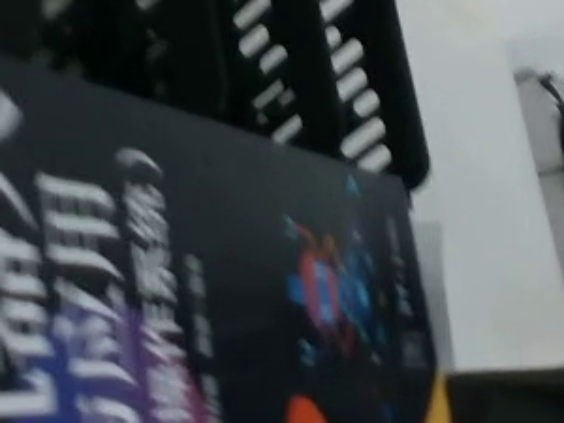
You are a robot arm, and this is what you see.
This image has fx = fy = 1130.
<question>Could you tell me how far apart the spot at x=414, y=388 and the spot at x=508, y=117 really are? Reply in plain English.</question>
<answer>Around 0.701 m, point to point.</answer>
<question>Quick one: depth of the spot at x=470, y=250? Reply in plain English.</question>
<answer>0.869 m or so.</answer>
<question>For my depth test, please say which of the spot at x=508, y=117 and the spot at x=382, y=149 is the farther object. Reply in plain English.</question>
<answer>The spot at x=508, y=117 is deeper.</answer>
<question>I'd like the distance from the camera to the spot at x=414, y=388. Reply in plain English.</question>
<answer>About 0.403 m from the camera.</answer>
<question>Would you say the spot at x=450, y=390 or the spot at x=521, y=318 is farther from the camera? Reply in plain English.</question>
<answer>The more distant is the spot at x=521, y=318.</answer>
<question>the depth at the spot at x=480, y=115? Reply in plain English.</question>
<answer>About 0.988 m.</answer>
